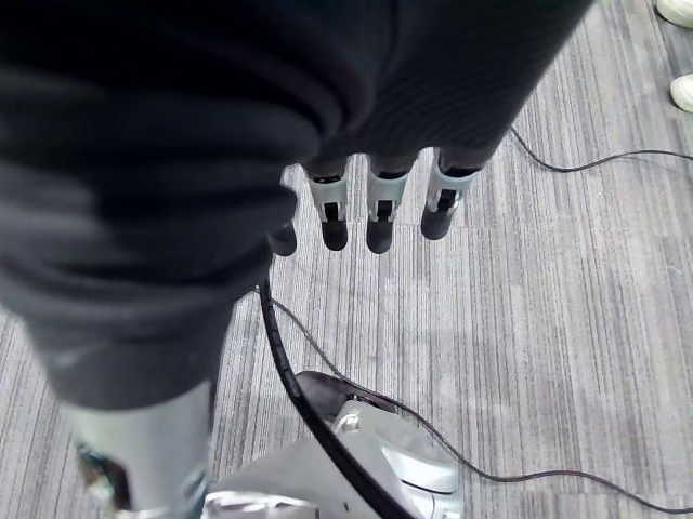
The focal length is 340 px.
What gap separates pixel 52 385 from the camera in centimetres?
6.6

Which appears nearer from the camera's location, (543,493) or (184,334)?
(184,334)

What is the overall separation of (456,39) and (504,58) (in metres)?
0.014

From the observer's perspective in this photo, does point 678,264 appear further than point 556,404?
Yes

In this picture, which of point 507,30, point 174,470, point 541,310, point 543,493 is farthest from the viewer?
point 541,310

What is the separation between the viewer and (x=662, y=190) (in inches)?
26.99

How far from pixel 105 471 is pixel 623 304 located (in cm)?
79.9

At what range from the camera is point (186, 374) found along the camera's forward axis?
0.070 metres

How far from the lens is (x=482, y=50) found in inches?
2.53

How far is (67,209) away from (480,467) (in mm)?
659

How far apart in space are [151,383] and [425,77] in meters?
0.081

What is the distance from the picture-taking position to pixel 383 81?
6.6cm

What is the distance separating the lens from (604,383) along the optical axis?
58.5 centimetres

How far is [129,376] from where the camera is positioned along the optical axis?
0.211 ft

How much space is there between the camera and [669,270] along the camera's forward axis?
63.9cm

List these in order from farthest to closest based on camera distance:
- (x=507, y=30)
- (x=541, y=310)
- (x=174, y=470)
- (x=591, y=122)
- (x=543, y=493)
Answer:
(x=591, y=122) → (x=541, y=310) → (x=543, y=493) → (x=174, y=470) → (x=507, y=30)

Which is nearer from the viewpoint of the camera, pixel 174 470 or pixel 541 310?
pixel 174 470

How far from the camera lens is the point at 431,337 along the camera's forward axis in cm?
60.9

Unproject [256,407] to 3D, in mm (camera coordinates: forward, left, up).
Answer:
(587, 129, -224)

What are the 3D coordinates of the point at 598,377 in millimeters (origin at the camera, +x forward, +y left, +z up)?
(587, -459, -174)

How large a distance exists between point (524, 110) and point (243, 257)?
878 mm

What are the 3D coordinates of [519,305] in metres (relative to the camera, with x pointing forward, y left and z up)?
(0.623, -0.342, -0.052)
